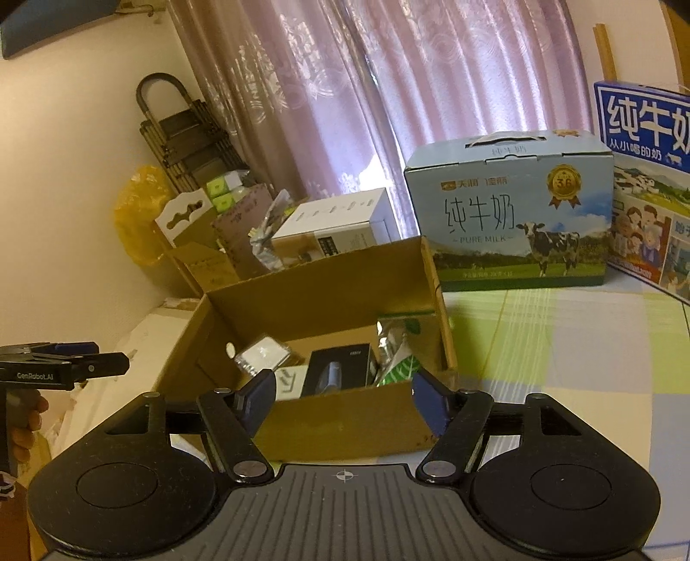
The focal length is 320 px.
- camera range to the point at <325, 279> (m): 0.42
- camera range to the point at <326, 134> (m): 1.38
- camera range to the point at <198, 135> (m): 1.55
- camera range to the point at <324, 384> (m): 0.35
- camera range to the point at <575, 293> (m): 0.37
